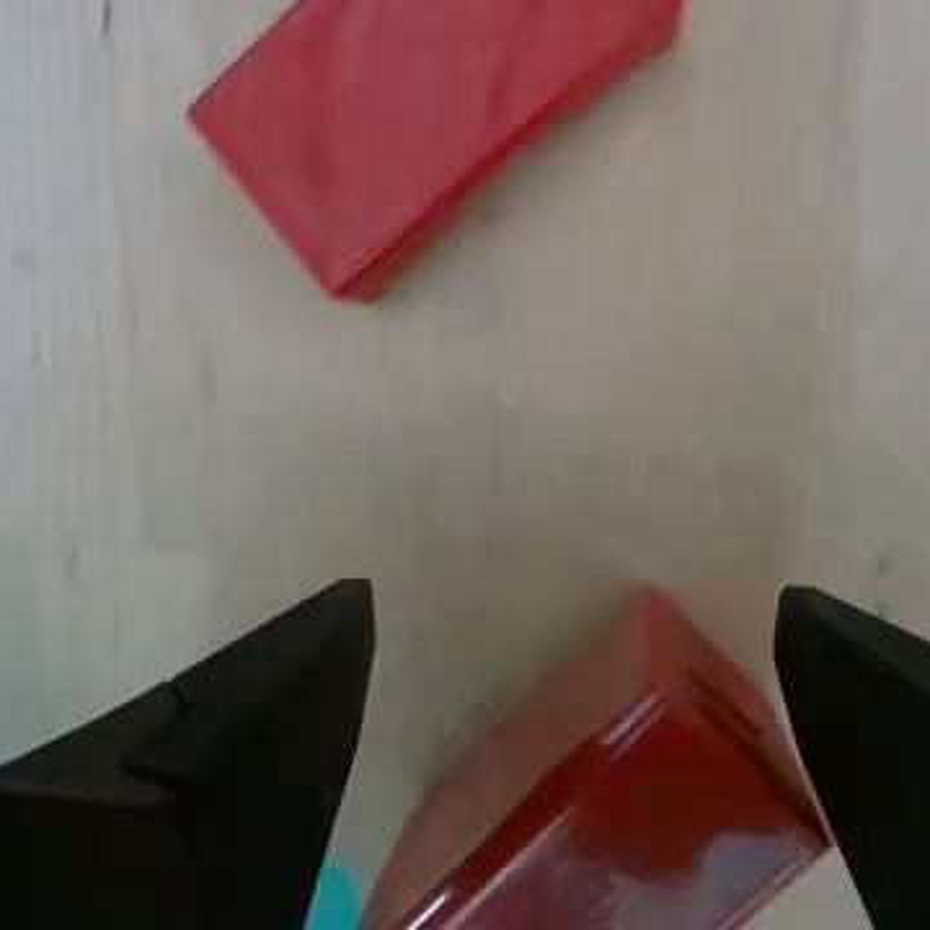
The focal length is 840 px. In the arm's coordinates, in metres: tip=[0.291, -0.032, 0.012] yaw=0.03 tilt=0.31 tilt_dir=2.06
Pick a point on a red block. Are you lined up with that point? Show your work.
Red block: pixel (621, 815)
Spot straight below the gripper: (578, 583)
Offset right in the image ≈ 0.007 m
Offset up in the image ≈ -0.021 m
Image right, in the arm's axes = (cos(yaw), sin(yaw)) = (cos(0.03), sin(0.03)) = (1.000, 0.030)
Image up, in the arm's axes = (-sin(yaw), cos(yaw)) = (-0.030, 1.000)
Move = offset right × image right + offset up × image up = 0.007 × (1.000, 0.030) + (-0.021) × (-0.030, 1.000) = (0.008, -0.021) m
New position = tip + move = (0.291, -0.032) + (0.008, -0.021) = (0.299, -0.053) m
Length of the move = √(0.008² + (-0.021)²) = 0.022 m
Lined up (within 0.02 m)? 0.022 ≥ 0.02, so no
